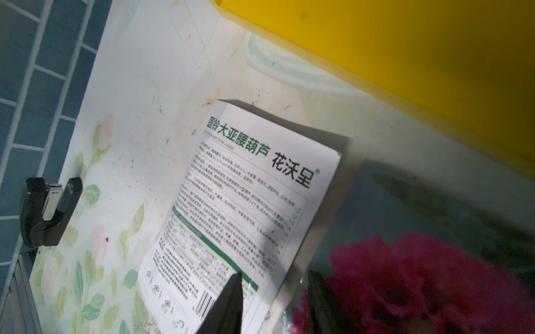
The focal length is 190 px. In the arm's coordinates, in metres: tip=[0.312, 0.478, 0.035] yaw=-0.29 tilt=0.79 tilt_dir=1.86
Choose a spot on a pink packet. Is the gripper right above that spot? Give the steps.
Pink packet: pixel (433, 275)
Going straight down, the gripper lands at: (284, 271)
Gap right in the image ≈ 0.068 m
Gap up in the image ≈ 0.008 m, ignoring height (the point only appears below the landing spot because of the viewpoint)
Image right, in the arm's axes = (cos(yaw), sin(yaw)) = (cos(-0.29), sin(-0.29)) = (0.958, -0.286)
Image up, in the arm's axes = (-sin(yaw), cos(yaw)) = (0.286, 0.958)
Move = gap right × image right + gap up × image up = 0.068 × (0.958, -0.286) + 0.008 × (0.286, 0.958) = (0.067, -0.012) m
New position = tip + move = (0.312, 0.478) + (0.067, -0.012) = (0.379, 0.466) m
Length of the move = √(0.067² + (-0.012)²) = 0.068 m
Lined up (within 0.02 m)? 0.068 ≥ 0.02, so no
